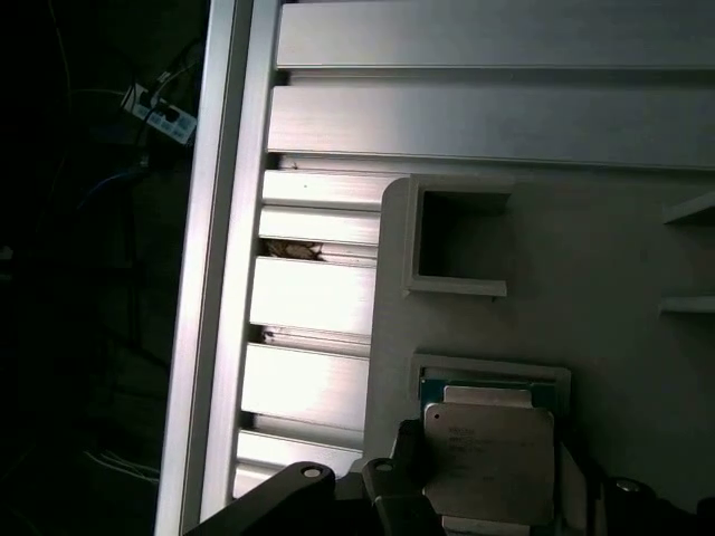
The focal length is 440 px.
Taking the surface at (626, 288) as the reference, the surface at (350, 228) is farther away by 1.3 inches.
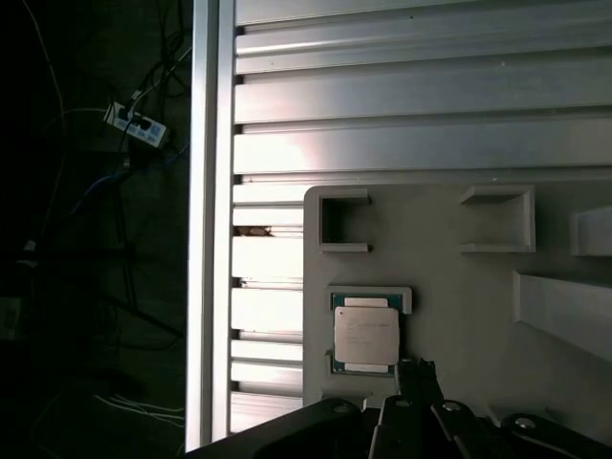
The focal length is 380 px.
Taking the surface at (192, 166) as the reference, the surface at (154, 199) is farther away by 32.6 inches.
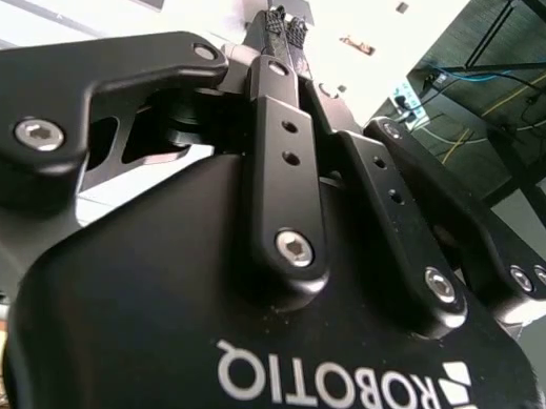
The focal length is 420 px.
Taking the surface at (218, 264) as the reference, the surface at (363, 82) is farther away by 11.1 inches.
